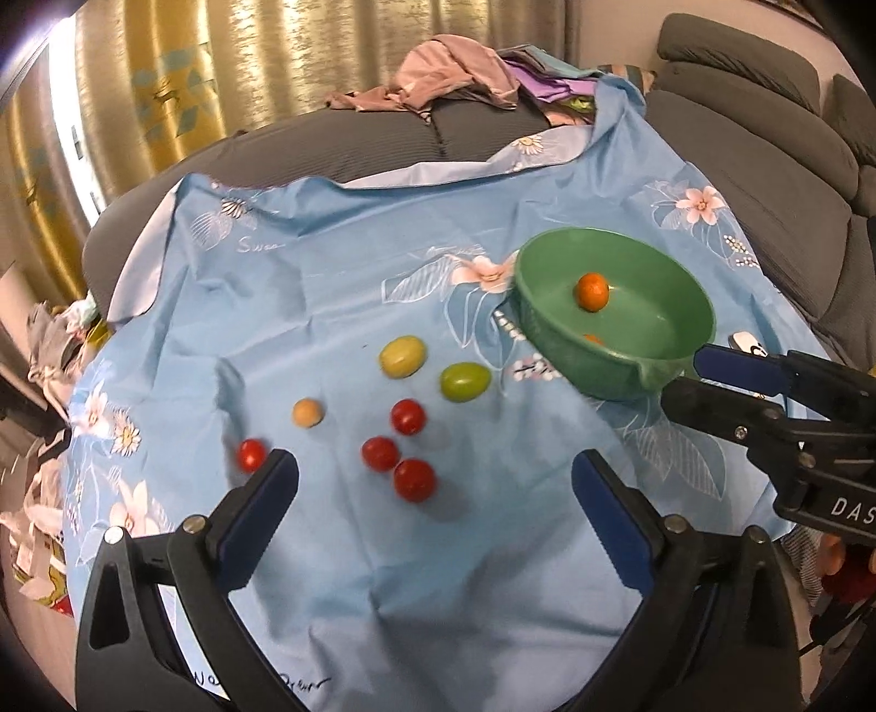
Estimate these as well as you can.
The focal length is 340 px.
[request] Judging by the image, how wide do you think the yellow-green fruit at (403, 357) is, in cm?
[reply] 4.4 centimeters
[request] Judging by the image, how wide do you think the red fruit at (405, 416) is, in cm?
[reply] 2.8 centimeters
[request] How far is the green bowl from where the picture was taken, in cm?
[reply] 32.9 centimeters
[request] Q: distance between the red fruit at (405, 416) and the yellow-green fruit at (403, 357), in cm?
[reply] 5.8 centimeters
